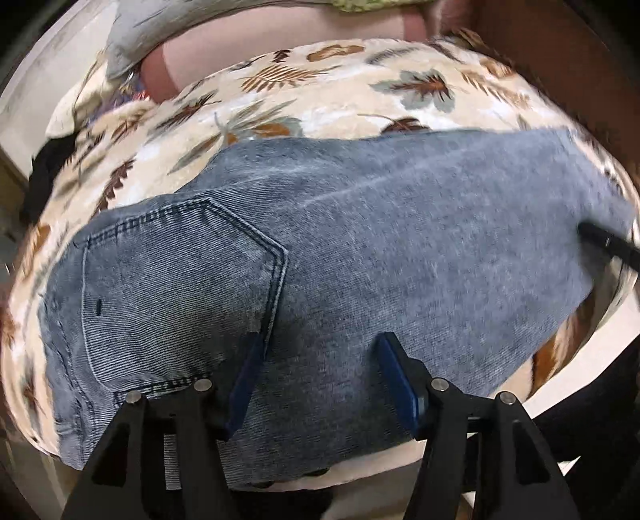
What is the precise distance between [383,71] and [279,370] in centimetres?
42.0

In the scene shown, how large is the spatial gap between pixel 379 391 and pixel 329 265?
71 millimetres

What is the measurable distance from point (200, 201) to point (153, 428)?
4.84 inches

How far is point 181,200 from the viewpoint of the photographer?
0.425 feet

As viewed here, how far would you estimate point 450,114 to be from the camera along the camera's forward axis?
0.214 metres

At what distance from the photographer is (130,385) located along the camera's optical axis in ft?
0.311

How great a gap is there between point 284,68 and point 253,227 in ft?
1.323

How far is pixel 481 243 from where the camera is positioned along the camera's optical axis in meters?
0.126

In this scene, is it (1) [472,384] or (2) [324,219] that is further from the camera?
(2) [324,219]

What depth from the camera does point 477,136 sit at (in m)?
0.167

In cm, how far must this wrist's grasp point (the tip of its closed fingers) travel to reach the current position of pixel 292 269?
4.0

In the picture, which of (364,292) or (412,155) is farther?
(412,155)

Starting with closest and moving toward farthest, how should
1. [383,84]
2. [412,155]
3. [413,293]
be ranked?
1. [413,293]
2. [412,155]
3. [383,84]

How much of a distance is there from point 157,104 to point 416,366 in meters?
0.732

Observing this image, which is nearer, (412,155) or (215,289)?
(215,289)

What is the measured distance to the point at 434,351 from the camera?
110 mm

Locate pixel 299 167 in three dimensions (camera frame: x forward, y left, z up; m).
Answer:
(0.159, 0.014, 0.075)

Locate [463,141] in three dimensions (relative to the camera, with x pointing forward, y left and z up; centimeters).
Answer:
(16.5, -12.7, 11.8)

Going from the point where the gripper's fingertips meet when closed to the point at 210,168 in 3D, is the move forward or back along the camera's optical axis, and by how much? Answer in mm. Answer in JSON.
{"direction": "forward", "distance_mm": 42}

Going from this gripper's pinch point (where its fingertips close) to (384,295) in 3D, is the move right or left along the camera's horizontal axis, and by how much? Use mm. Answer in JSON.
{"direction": "right", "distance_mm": 34}

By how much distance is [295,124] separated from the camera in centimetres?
22.9

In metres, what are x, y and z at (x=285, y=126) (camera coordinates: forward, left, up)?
(0.229, 0.037, 0.162)

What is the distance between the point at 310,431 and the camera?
0.330 feet

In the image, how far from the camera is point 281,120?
0.775 feet

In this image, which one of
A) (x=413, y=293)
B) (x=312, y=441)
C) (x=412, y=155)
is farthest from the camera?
(x=412, y=155)

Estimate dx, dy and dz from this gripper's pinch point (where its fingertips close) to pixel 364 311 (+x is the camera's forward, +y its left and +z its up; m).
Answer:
(-0.007, -0.023, 0.016)

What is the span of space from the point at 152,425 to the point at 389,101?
344 millimetres
